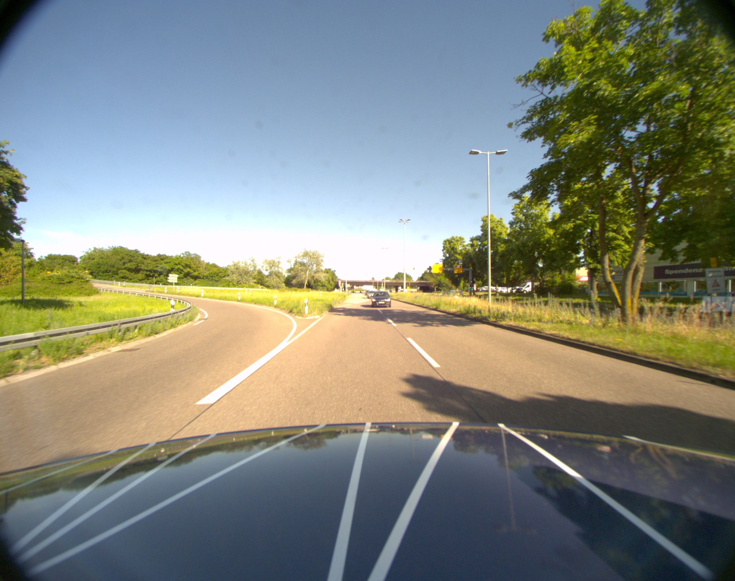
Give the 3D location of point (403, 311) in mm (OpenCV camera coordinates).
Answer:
(2642, 1336, 19434)

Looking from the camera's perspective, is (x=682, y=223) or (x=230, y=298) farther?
(x=230, y=298)

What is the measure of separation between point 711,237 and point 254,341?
1107 inches

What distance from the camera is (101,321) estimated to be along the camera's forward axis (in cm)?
1129

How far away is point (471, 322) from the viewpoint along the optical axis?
12205 mm

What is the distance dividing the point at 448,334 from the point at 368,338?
2.95 metres

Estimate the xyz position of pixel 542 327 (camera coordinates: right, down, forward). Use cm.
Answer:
(578, 114, 862)

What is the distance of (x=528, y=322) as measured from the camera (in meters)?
10.3

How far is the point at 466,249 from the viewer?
60.4m

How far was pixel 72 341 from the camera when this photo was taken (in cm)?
674

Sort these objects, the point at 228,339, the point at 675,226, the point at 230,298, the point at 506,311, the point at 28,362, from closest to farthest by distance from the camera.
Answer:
1. the point at 28,362
2. the point at 228,339
3. the point at 506,311
4. the point at 675,226
5. the point at 230,298

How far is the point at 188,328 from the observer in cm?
1332

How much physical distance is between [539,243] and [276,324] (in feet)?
120

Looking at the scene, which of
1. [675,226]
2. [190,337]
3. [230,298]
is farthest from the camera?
[230,298]

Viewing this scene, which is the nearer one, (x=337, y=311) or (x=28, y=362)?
(x=28, y=362)

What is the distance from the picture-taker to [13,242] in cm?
1508

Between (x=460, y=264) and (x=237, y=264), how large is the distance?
207 ft

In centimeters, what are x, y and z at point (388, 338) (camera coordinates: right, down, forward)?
(68, 154, 890)

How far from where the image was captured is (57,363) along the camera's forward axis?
6.08 metres

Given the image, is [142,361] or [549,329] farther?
[549,329]

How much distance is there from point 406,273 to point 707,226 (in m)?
36.9

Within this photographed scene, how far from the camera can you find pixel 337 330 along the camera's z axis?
10.9m

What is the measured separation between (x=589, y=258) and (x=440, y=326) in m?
28.0
